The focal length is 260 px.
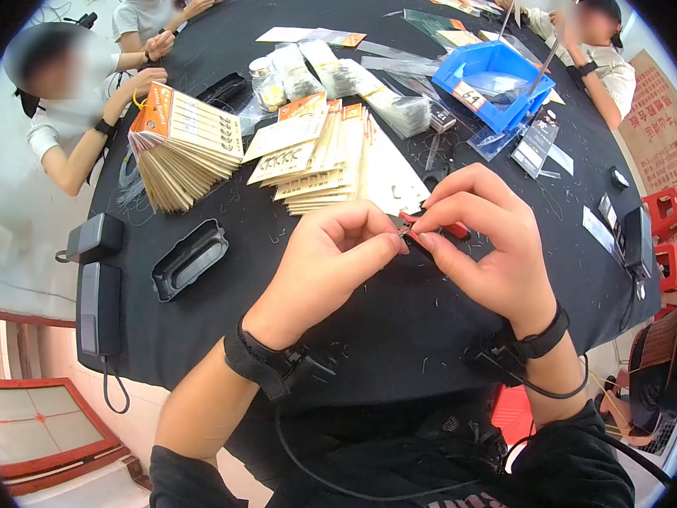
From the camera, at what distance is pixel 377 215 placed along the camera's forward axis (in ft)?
0.634

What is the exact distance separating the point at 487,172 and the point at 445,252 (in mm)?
67

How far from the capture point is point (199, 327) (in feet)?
0.833

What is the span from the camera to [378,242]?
0.567ft

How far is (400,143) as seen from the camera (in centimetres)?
29.9

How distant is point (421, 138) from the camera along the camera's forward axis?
30.0 centimetres

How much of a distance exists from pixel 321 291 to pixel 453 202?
0.354ft

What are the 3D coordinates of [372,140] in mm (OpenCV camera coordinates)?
(39, -132, 280)

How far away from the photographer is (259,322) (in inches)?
7.10

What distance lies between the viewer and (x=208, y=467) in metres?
0.188

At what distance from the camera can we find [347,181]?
24.5 cm

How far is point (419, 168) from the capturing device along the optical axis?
0.940 feet

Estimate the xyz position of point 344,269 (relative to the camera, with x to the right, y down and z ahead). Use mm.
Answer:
(4, 10, 171)

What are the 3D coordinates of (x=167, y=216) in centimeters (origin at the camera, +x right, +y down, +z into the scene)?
(-23.1, -5.5, 29.5)
